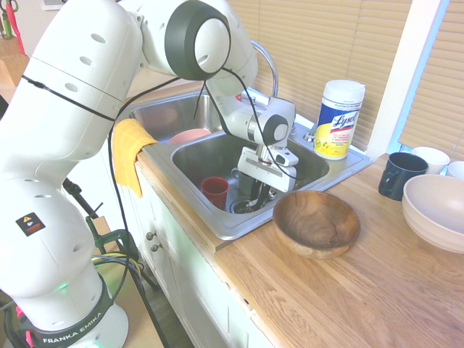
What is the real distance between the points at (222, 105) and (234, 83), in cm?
17.4
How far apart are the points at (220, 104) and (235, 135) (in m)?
0.112
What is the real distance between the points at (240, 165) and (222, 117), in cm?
21.4
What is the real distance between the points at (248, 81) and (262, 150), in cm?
30.6
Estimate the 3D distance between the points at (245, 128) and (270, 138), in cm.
7.2
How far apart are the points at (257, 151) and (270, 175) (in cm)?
8.3
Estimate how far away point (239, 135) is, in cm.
78.4
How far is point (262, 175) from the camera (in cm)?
87.8
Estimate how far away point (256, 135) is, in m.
0.739
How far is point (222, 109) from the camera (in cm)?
73.4
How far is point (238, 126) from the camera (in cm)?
76.1
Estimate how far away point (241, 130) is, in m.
0.763
